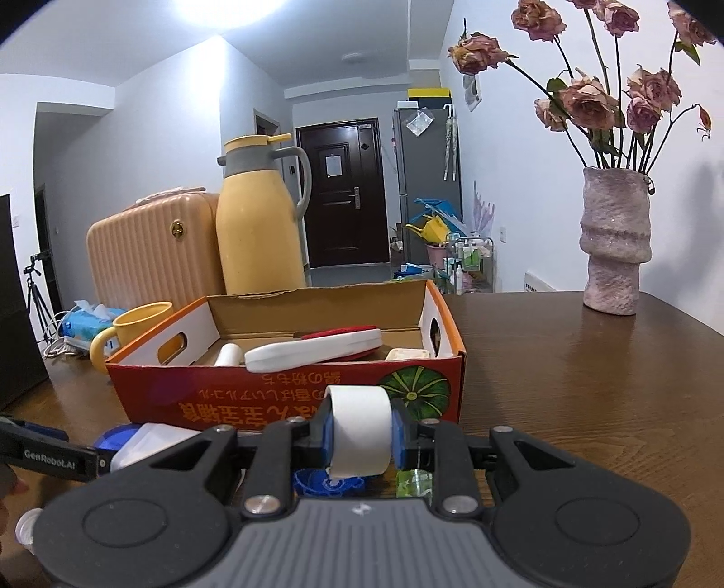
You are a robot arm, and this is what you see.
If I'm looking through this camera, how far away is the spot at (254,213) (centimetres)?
The camera is 47.7 cm from the spot at (254,213).
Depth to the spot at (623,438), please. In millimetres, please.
The spot at (623,438) sits about 206 mm away.
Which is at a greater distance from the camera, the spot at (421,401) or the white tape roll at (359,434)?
The spot at (421,401) sits farther back.
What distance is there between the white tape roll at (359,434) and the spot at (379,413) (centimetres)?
Close to 1.1 cm.
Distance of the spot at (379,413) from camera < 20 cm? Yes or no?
yes
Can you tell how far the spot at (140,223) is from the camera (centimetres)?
Its depth is about 47.7 cm.
